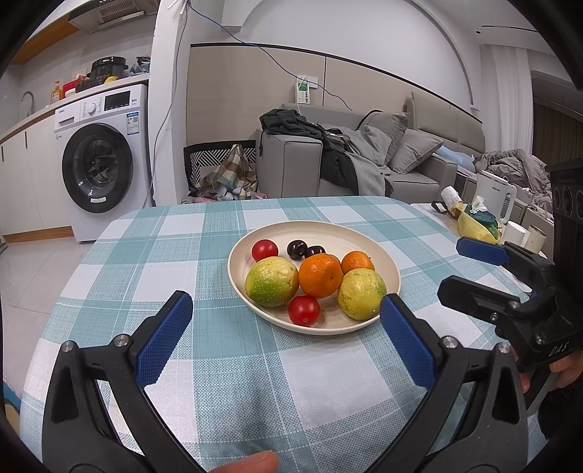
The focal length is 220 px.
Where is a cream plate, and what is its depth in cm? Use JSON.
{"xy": [339, 240], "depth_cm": 31.7}
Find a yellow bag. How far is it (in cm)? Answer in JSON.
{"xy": [470, 229], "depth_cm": 49.5}
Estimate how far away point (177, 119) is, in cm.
103.8
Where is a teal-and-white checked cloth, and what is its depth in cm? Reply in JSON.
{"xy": [243, 385], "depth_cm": 13.9}
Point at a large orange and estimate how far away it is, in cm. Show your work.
Pixel: (320, 275)
Opposite edges: (299, 283), (341, 269)
Span in the image = sqrt((341 - 299)^2 + (283 - 269)^2) = 44 px
True span ≈ 4.0 cm
Depth = focal length * true span / span in the image = 220 * 4.0 / 44 = 20.0 cm
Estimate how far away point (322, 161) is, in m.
1.001
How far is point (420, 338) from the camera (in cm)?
6.7
